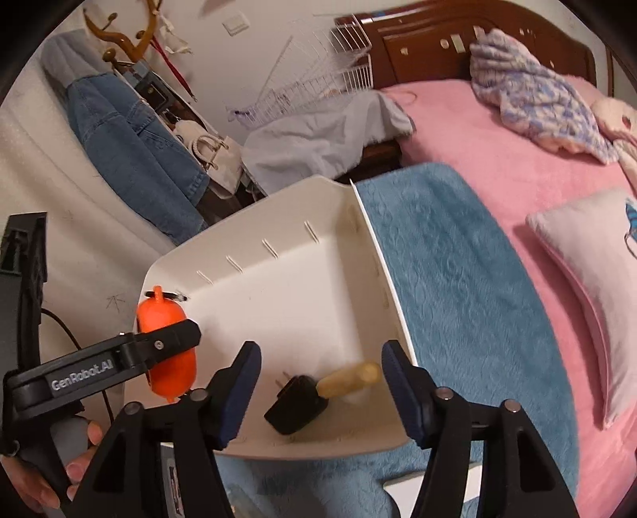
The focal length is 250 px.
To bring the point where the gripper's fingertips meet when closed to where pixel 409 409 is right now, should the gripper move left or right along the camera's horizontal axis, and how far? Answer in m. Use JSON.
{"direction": "right", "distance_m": 0.029}

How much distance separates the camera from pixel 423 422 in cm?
6.4

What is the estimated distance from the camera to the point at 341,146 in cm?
64.9

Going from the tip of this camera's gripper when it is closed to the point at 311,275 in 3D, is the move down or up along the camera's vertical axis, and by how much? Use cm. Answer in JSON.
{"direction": "up", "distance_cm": 4.4}

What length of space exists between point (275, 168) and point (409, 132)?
16.11 inches

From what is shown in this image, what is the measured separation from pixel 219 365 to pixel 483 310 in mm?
299

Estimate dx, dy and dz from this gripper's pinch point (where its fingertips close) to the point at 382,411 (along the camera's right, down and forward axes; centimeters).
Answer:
(4.8, 6.8, 4.4)

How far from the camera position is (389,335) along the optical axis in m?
0.22

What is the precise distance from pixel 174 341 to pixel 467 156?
623 millimetres

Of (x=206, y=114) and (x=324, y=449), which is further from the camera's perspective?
(x=206, y=114)

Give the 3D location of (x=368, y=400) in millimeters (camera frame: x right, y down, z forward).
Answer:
(38, 97, 183)

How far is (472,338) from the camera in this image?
18.6cm

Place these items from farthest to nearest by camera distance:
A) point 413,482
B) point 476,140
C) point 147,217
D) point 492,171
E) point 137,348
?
point 147,217 > point 476,140 > point 492,171 > point 413,482 > point 137,348

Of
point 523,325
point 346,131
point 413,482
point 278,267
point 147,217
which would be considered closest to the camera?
point 413,482

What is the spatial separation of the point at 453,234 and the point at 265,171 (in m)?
0.60

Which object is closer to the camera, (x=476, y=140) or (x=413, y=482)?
(x=413, y=482)

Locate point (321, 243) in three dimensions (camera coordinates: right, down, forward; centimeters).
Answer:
(-0.1, -4.7, 30.6)

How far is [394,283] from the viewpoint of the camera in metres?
0.24

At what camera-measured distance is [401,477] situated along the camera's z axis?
0.14 m

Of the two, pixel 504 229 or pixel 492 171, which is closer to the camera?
pixel 504 229

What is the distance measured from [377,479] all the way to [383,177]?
1.203ft

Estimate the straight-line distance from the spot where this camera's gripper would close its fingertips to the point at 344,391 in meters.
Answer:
0.07

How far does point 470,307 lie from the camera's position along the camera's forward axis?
19.9 cm

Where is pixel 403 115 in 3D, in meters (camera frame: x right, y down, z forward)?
(0.236, -0.481, 0.567)

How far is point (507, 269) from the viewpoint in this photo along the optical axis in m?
0.20

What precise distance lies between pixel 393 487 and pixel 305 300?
0.21 metres

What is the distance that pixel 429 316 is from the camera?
21.3cm
